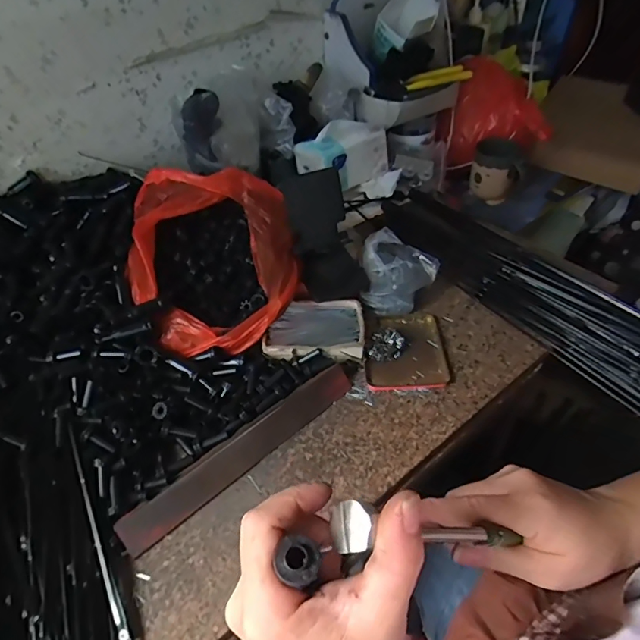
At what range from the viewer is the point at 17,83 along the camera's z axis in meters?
0.632

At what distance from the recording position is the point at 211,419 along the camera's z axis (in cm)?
52.5

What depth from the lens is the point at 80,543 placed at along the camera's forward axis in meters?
0.423

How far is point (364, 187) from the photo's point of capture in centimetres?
82.5

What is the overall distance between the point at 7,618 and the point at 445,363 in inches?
19.42

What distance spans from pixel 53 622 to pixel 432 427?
0.392 m

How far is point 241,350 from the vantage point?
1.851ft

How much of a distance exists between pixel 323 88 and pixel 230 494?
704 millimetres

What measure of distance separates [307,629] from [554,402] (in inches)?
43.75

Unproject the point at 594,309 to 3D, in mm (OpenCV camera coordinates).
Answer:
(360, -14, 602)

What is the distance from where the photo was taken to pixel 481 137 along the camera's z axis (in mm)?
913

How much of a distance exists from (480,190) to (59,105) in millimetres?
744

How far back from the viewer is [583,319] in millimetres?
591

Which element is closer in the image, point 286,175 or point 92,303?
point 92,303

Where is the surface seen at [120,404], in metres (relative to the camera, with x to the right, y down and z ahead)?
(-0.217, 0.092, 0.501)

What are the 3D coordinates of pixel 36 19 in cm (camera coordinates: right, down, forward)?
(-37.3, -39.5, 60.5)

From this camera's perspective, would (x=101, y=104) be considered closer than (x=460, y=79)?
Yes

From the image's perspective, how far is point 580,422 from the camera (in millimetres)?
1117

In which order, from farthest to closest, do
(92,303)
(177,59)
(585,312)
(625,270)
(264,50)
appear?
(625,270) > (264,50) > (177,59) > (585,312) > (92,303)

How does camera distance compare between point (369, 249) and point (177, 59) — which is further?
point (177, 59)

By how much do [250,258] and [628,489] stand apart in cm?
47.1

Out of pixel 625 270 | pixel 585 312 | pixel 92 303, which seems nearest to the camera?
pixel 92 303

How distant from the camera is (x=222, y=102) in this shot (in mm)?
716
